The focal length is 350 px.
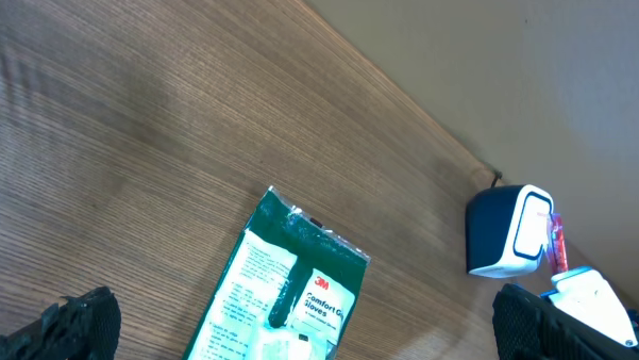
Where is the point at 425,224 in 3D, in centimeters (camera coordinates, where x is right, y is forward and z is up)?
(13.6, 44.4, -5.7)

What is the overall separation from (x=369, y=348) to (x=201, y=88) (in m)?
0.30

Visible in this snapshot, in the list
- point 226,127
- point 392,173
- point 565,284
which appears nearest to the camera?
point 226,127

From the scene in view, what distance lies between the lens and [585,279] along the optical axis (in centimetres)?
33.9

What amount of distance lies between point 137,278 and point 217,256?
61mm

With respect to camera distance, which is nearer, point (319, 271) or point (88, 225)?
point (88, 225)

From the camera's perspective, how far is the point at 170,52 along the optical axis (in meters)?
0.30

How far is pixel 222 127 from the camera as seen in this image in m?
0.31

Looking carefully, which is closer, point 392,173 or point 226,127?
point 226,127

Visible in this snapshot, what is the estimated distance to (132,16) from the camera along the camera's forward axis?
289mm

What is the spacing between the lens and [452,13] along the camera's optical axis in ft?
1.19

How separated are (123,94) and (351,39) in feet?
0.91

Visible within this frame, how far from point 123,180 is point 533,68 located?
1.410 feet

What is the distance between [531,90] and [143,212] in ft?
1.44

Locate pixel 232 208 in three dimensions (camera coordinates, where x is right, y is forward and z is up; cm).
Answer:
(-7.7, 30.2, -2.5)

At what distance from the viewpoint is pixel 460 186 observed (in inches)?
19.98

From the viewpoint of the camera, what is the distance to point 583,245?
2.213ft

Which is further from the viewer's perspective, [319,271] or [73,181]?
[319,271]

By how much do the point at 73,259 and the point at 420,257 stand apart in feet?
1.16

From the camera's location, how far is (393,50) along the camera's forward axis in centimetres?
42.9

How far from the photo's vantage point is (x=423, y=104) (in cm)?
49.1

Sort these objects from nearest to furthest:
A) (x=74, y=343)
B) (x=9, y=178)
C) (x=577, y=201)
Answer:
(x=74, y=343), (x=9, y=178), (x=577, y=201)

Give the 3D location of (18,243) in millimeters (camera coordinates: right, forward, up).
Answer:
(-193, 215, -41)
